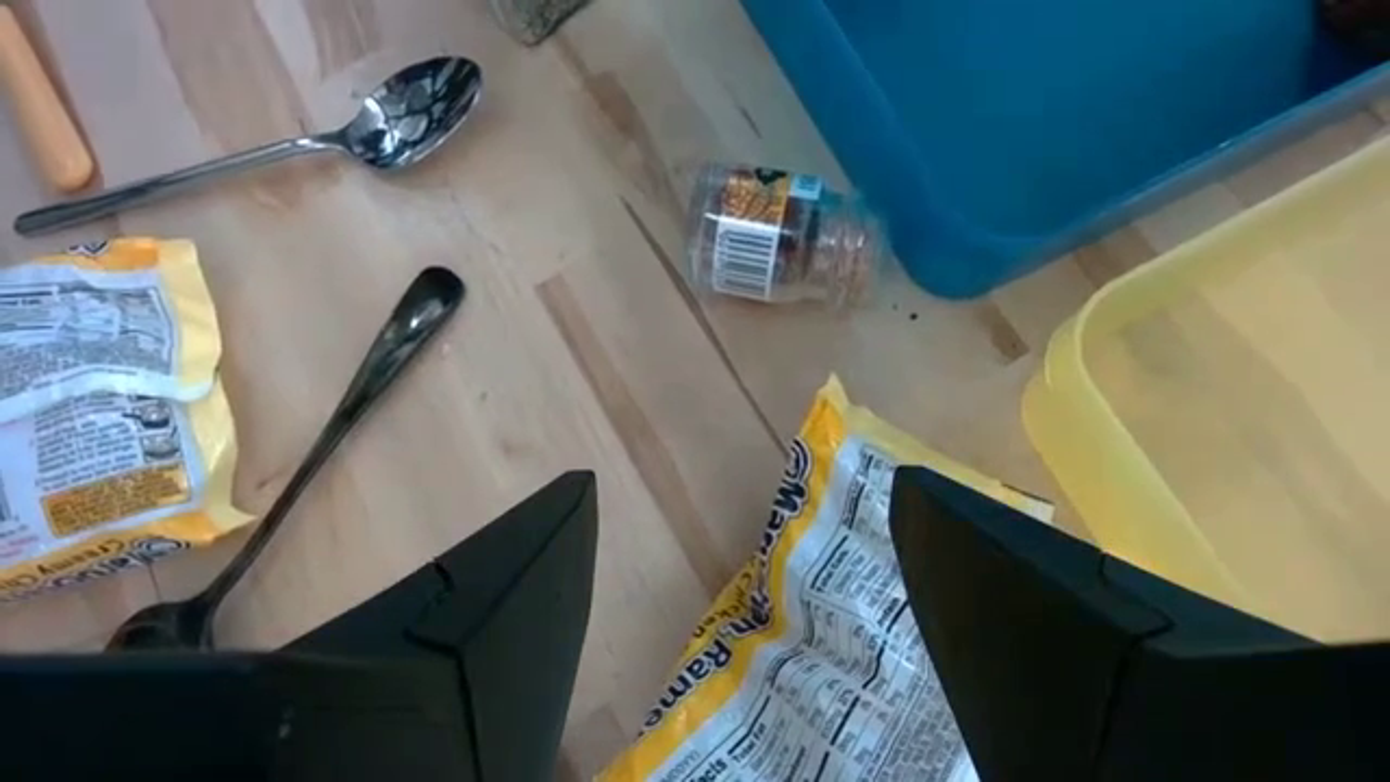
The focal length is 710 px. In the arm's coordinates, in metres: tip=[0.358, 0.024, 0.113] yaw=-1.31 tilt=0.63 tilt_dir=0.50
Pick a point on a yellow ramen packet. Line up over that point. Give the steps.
Yellow ramen packet: at (837, 609)
Where the gripper would land: (783, 534)
Offset right in the image ≈ 0.013 m
Offset up in the image ≈ -0.018 m
Image right, in the arm's axes = (cos(yaw), sin(yaw)) = (cos(-1.31), sin(-1.31)) = (0.258, -0.966)
Image up, in the arm's axes = (-sin(yaw), cos(yaw)) = (0.966, 0.258)
Move = offset right × image right + offset up × image up = 0.013 × (0.258, -0.966) + (-0.018) × (0.966, 0.258) = (-0.014, -0.017) m
Target = tip + move = (0.358, 0.024) + (-0.014, -0.017) = (0.344, 0.007) m
Length of the move = √((-0.014)² + (-0.017)²) = 0.022 m
Lined up already (within 0.02 m)? 0.022 ≥ 0.02, so no
